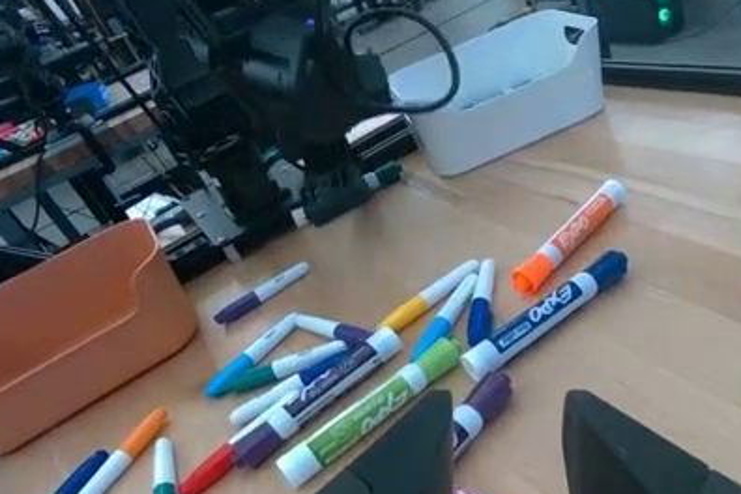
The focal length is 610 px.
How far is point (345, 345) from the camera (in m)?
0.406
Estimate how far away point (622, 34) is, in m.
3.699
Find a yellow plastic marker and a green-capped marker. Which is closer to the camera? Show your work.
Yellow plastic marker: pixel (433, 294), depth ≈ 42.0 cm
Green-capped marker: pixel (371, 410), depth ≈ 33.8 cm
Depths: 33.8 < 42.0
Closer to the camera: green-capped marker
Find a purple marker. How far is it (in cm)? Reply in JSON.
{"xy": [487, 399], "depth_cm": 31.4}
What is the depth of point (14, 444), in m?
0.449
